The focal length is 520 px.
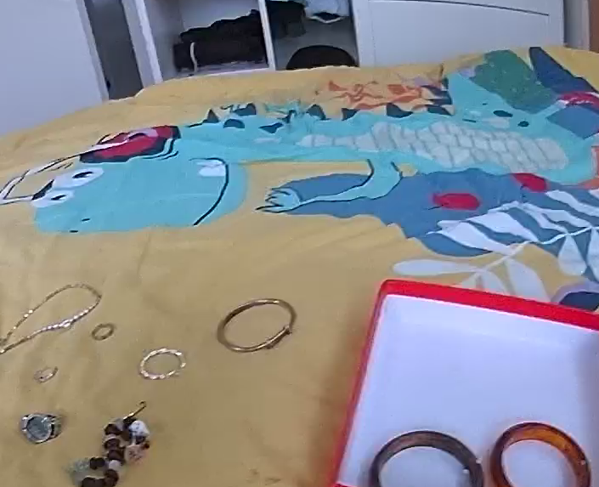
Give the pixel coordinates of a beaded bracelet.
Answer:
[112, 456]

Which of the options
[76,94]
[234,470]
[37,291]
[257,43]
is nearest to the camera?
[234,470]

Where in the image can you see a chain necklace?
[28, 328]

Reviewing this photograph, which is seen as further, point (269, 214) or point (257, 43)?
point (257, 43)

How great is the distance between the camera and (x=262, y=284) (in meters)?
0.507

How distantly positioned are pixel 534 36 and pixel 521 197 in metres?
1.279

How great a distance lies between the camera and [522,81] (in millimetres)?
1067

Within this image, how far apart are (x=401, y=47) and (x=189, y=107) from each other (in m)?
0.832

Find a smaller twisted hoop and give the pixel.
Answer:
(161, 364)

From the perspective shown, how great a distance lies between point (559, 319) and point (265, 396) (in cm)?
25.6

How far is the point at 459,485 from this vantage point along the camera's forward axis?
0.994ft

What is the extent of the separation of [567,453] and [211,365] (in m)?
0.285

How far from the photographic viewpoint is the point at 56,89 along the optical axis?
1.987 meters

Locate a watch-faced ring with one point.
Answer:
[38, 426]

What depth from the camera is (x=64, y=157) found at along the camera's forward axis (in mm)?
961

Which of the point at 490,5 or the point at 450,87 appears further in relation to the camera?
the point at 490,5

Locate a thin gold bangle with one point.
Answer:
[253, 325]

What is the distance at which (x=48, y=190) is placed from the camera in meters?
0.801

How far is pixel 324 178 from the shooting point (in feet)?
2.357

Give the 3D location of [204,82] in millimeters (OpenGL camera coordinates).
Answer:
(-218, 420, -1290)

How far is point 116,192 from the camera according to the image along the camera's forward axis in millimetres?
751

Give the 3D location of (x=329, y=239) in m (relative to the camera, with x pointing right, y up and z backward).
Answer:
(0.032, 0.005, -0.567)
